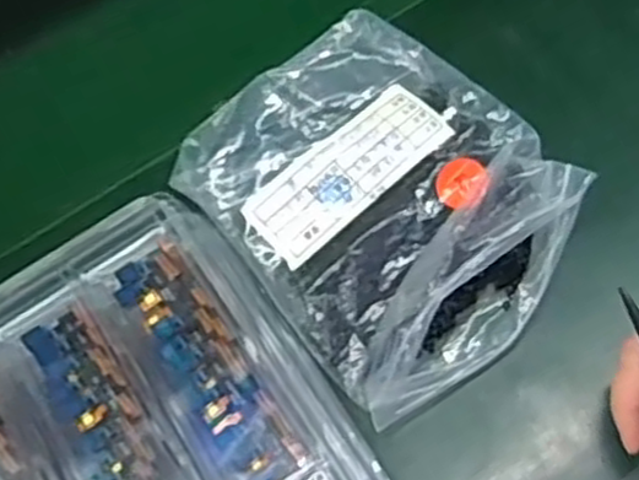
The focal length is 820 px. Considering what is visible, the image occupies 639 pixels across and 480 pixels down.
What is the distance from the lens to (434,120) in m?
0.390

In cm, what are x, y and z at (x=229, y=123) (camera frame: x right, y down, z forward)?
(-3.7, -5.4, 39.8)

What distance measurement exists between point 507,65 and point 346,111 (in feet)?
0.294

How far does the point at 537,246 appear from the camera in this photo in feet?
1.184

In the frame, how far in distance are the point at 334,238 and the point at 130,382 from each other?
10.1 cm

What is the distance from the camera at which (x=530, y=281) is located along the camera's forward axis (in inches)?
13.94

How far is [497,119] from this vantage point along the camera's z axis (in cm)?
39.0

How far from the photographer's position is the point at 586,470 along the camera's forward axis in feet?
1.116

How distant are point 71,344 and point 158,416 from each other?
5.1 centimetres

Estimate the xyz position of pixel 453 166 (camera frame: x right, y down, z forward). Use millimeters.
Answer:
(63, -35, 385)

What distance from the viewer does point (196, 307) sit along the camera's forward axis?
1.224 feet

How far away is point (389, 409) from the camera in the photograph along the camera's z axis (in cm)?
35.5

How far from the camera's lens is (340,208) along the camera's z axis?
38.6 centimetres

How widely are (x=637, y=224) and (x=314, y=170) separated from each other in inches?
6.00

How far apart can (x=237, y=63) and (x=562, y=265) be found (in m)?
0.243

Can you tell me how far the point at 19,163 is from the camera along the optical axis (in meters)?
0.505

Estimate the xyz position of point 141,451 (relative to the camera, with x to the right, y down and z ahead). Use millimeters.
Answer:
(-64, 81, 352)

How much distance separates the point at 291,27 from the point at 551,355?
260mm
